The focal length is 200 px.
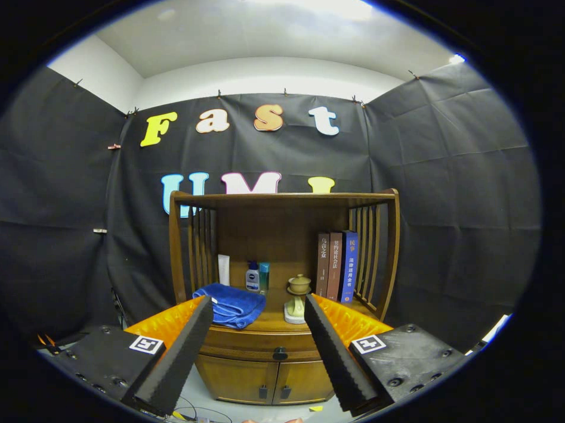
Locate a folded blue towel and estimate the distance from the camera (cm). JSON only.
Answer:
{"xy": [230, 305], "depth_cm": 44.6}

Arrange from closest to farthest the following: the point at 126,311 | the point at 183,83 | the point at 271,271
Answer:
the point at 271,271 → the point at 126,311 → the point at 183,83

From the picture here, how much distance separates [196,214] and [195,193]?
0.600 meters

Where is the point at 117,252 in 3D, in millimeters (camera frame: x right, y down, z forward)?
(-1116, 316, 956)

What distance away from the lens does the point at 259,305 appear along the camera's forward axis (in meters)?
0.521

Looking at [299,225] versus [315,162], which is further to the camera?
[315,162]

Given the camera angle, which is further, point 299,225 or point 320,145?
point 320,145

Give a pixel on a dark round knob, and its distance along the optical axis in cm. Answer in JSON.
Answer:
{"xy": [280, 354], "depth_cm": 37.9}

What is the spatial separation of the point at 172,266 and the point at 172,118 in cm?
135.4

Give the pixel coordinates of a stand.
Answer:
[298, 298]

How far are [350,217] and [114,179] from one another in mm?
1506

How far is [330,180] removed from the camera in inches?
46.54

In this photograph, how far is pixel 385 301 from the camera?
0.406 metres

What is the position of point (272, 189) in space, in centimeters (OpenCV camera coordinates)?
(-5.4, -14.7, 113.8)

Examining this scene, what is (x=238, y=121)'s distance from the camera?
1.200m

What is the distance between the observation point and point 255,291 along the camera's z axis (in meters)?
0.695

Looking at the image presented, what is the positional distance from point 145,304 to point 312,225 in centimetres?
130.7

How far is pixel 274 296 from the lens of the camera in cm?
64.4

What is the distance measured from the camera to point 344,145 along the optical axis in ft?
4.045

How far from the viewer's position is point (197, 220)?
0.578 m

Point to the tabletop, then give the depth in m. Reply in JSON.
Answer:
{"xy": [271, 323], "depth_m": 0.450}

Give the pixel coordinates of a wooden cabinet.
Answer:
[262, 378]
